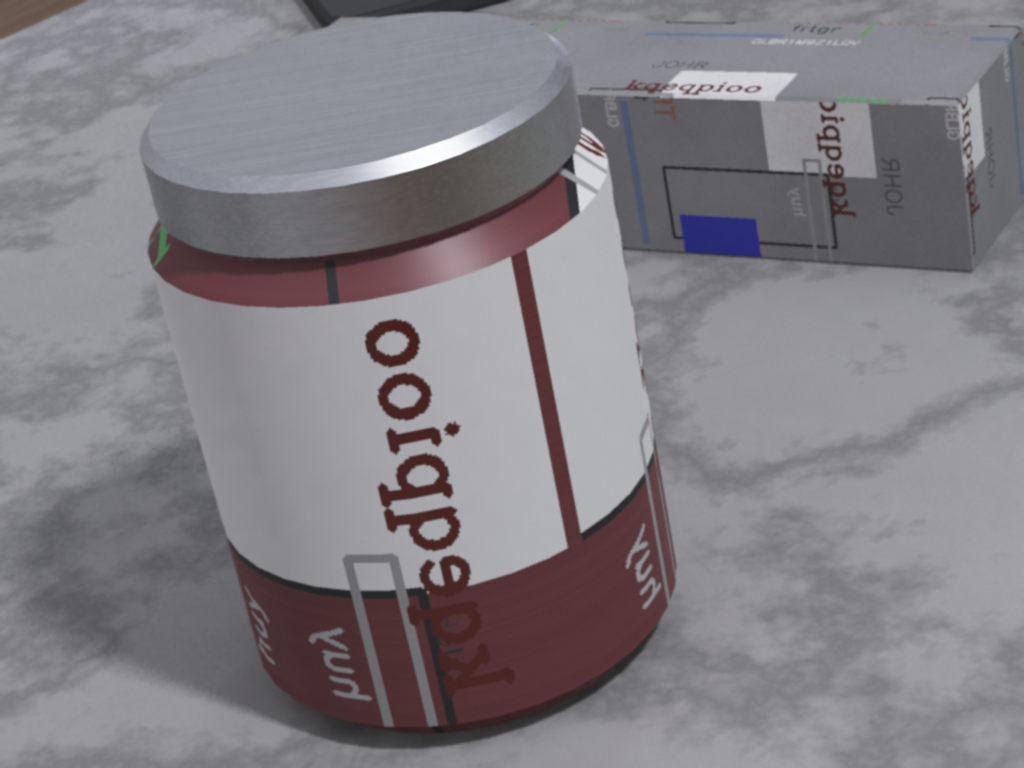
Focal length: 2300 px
Q: Not the pixel distance, the real one: how far is the jar at (413, 367) from the spot at (905, 492), in cm? Format: JSON
A: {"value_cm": 12.4}
Q: The spot at (143, 414) or the spot at (370, 419): which one is farther away from the camera? Format: JSON
A: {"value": "spot at (143, 414)"}
Q: Along the viewing direction, how far away is the jar at (413, 367), in cm? Format: JSON
A: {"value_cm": 35.8}
Q: Give me the direct distance from the spot at (370, 419) to the spot at (755, 573). In cm, please. Format: JSON
A: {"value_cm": 9.6}
Q: Could you check which is nearer to the camera, the spot at (139, 282) or the spot at (755, 573)? Format: JSON
A: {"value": "spot at (755, 573)"}
Q: What's the depth to the spot at (602, 385), in cm? Format: JSON
A: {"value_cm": 38.0}
